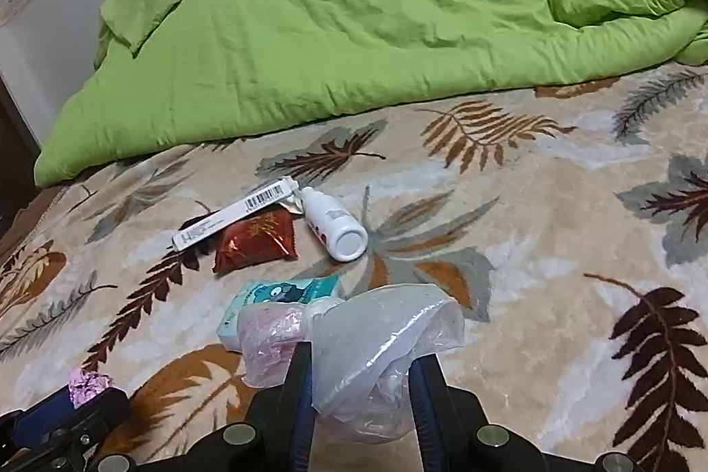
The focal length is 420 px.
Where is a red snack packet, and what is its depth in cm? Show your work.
Position in the image: (263, 238)
Edges: (217, 247), (293, 229)
Size in the image = sqrt((293 - 217)^2 + (247 - 229)^2) = 78 px
True size: about 6.4 cm
Distance from the camera = focal length * true size / size in the image = 420 * 6.4 / 78 = 34.5 cm
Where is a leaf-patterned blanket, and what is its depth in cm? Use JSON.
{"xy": [680, 281], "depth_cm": 20.0}
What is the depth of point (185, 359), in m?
0.268
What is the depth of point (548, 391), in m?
0.183
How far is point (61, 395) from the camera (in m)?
0.172
